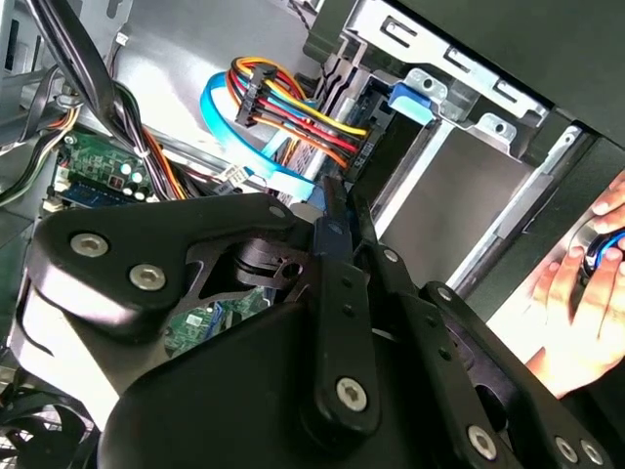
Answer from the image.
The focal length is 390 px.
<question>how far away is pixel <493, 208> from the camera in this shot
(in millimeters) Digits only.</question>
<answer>190</answer>
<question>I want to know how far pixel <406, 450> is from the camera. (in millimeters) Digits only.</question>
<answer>68</answer>
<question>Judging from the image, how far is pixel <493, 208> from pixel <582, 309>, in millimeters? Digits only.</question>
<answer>238</answer>
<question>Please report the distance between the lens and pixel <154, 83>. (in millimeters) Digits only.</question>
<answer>284</answer>
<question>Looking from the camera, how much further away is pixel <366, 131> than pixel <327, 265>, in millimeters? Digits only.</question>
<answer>54</answer>
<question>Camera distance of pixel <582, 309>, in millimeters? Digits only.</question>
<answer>349</answer>
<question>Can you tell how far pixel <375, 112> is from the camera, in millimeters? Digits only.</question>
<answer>154</answer>
